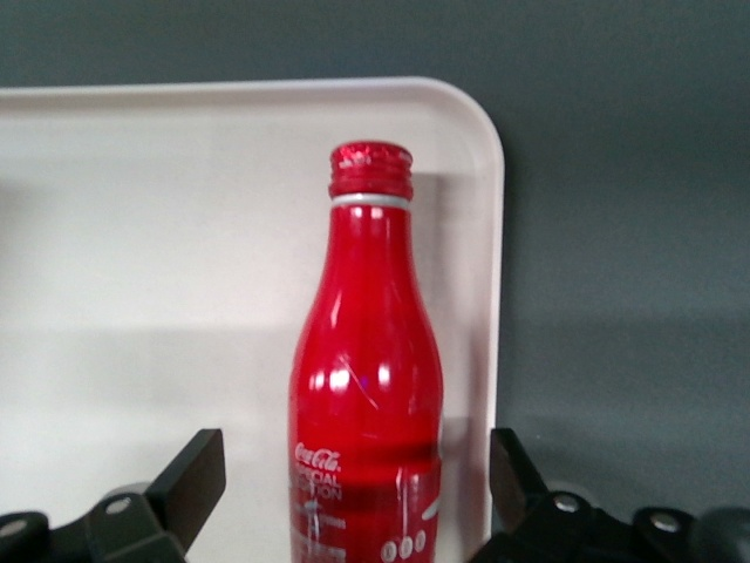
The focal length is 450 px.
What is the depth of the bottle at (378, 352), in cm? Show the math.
Physical size ≈ 5.0 cm
Opposite edges: (295, 352), (436, 352)
Size in the image = 436 − 295 = 141 px
Depth = focal length × physical size ÷ size in the image = 450 × 5.0 ÷ 141 = 16.0 cm
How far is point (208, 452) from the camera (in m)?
0.128
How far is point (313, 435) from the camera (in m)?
0.149
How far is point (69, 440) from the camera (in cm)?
20.7
